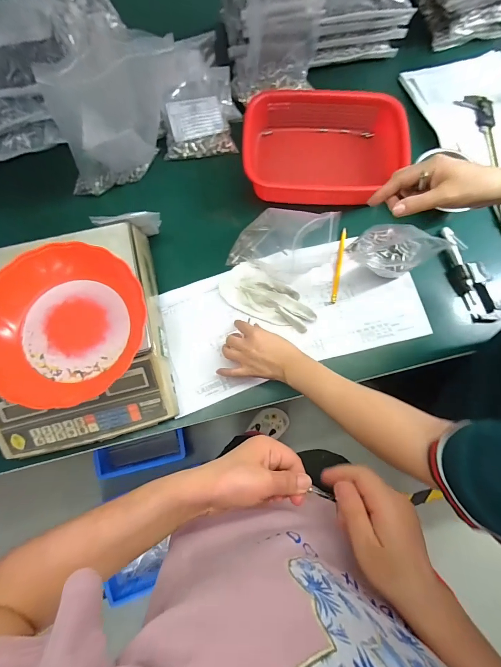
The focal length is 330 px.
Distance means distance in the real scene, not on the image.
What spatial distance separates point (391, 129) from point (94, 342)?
2.066 ft

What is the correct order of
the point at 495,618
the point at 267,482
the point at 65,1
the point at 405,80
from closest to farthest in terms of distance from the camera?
the point at 267,482 < the point at 65,1 < the point at 405,80 < the point at 495,618

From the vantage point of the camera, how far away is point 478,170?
0.355 metres

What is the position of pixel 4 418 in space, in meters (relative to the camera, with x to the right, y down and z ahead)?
(-0.350, 0.120, 0.462)

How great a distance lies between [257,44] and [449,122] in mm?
387

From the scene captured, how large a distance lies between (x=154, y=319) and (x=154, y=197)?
29.2 cm

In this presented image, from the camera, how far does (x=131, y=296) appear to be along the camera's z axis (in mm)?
431

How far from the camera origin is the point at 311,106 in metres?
0.628

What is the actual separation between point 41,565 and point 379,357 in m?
0.634

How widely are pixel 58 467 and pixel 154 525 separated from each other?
54.60 inches

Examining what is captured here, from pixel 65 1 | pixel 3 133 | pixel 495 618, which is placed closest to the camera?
pixel 65 1

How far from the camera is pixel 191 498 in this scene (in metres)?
0.275

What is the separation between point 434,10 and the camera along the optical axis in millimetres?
656

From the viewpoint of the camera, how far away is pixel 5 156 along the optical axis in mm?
615

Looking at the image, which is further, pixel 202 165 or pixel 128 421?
pixel 202 165

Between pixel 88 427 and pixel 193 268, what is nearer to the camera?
pixel 88 427

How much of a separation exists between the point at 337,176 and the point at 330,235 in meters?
0.200

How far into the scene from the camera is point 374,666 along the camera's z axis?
0.575 ft

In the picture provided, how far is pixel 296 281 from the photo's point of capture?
585 millimetres

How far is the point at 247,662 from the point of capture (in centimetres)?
15.9

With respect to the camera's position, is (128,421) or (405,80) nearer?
(128,421)

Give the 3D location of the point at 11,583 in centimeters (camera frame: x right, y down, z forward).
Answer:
(-18.1, 18.9, 24.6)

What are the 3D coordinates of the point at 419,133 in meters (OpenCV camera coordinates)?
(0.326, -0.388, 0.631)
